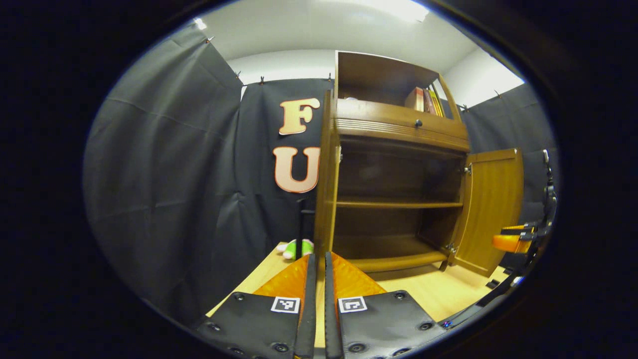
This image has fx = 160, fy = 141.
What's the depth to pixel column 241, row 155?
Pixel column 241, row 155 sits about 97.8 cm away.
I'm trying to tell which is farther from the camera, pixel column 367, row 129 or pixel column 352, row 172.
Pixel column 352, row 172.
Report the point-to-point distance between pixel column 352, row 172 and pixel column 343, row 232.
37.6 cm or so.
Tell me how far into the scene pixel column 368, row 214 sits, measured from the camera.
The camera is 83.1 cm from pixel column 368, row 214.
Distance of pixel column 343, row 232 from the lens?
The camera is 83.7 cm from pixel column 343, row 232.
